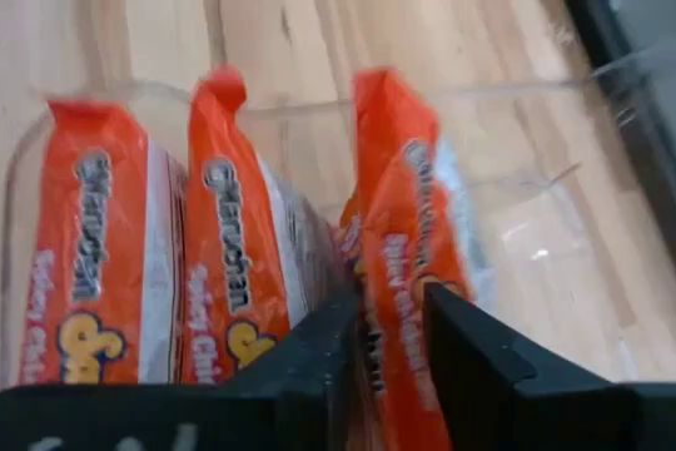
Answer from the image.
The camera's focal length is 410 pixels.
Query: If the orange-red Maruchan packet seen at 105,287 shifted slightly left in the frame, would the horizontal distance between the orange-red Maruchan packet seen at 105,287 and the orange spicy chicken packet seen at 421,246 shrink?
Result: No.
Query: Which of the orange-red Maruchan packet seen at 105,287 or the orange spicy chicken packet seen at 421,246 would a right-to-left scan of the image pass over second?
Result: The orange-red Maruchan packet.
